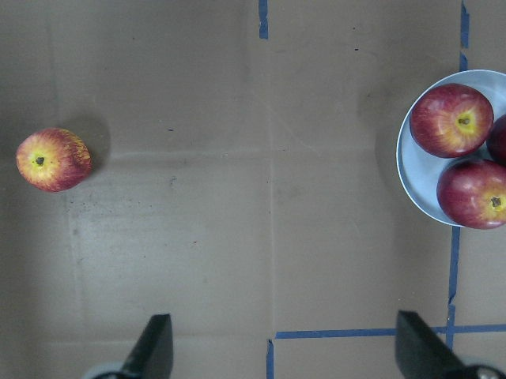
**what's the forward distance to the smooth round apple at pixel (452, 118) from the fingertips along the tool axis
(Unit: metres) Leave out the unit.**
0.224

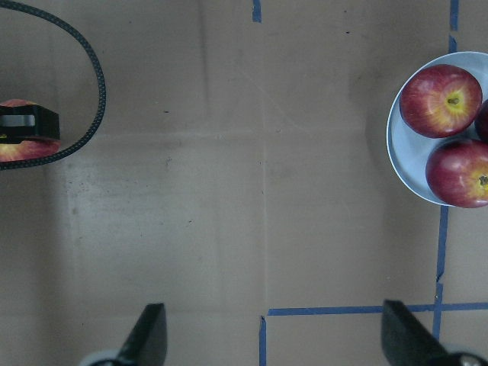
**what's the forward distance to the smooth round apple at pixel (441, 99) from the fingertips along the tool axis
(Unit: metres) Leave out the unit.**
0.220

